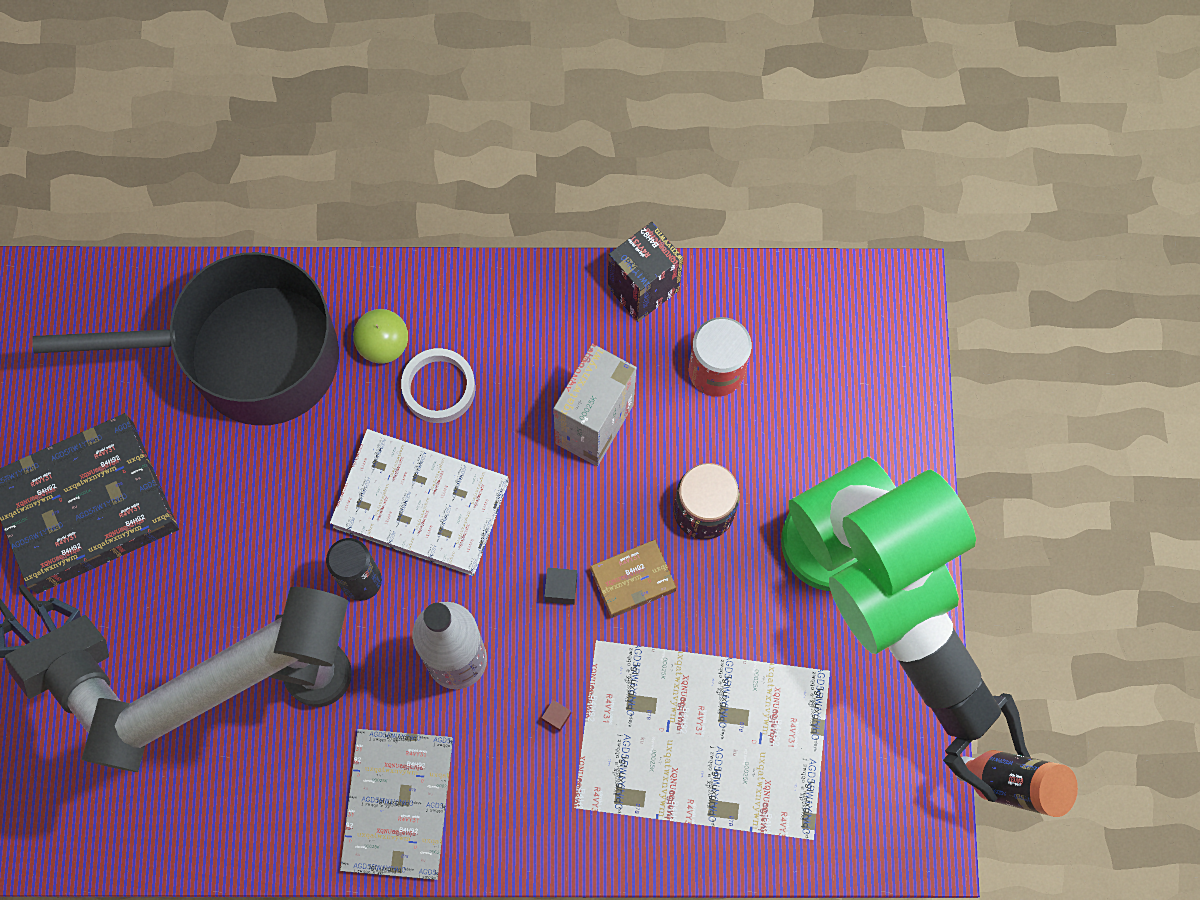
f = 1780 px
The sheet of paper at [703, 740], length end to end in metres?
=> 0.30 m
Give your best guess for how wide the sheet of paper at [703, 740] is. Use metres.
=> 0.21 m
Quick check: how far is the sheet of paper at [703, 740] from the can at [354, 569] in metres?
=> 0.48 m
Give the depth of the sheet of paper at [703, 740] relative to the camera. Use metres.
=> 2.21 m
